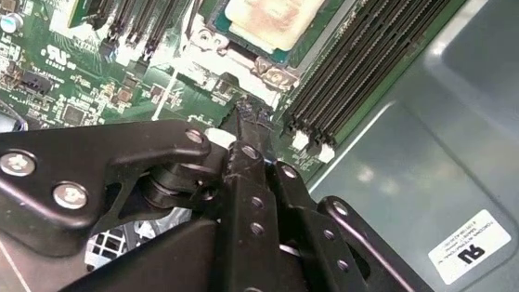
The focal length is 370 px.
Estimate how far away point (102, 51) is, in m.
0.19
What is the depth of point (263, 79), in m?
0.21
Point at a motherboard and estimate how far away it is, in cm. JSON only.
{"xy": [86, 25], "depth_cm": 18.5}
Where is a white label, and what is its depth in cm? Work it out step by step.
Location: (483, 236)
Endpoints: (437, 269), (499, 223)
Span in the image = √((499 − 437)² + (269 − 223)²) = 77 px
Actual span ≈ 3.0 cm
Depth = focal length × actual span ÷ span in the image = 370 × 3.0 ÷ 77 = 14.4 cm
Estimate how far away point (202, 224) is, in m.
0.09
